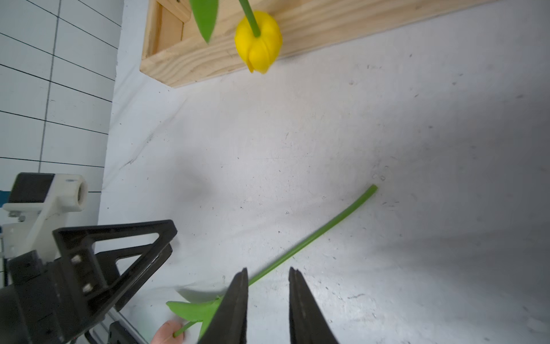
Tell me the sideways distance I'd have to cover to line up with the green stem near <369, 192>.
From here, 7.9 cm to the right.

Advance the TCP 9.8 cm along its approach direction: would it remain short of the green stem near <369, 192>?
No

